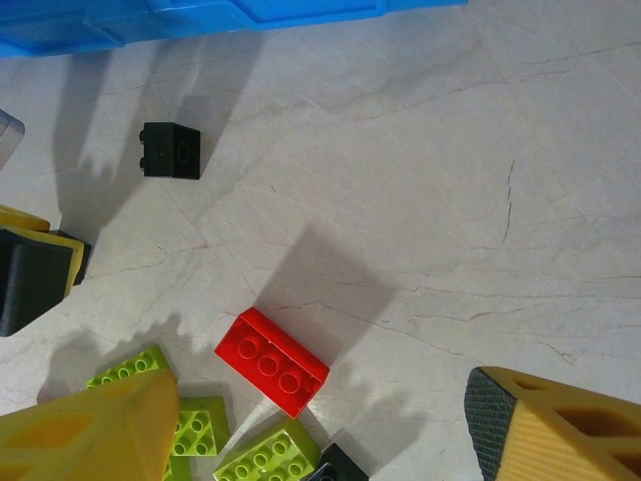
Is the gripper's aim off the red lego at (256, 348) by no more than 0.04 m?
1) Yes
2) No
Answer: 2
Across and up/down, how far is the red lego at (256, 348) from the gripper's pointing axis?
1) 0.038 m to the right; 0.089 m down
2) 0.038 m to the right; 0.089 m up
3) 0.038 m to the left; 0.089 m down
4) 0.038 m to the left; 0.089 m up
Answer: 3
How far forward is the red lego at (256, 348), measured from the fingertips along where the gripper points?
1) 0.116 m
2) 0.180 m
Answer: 1
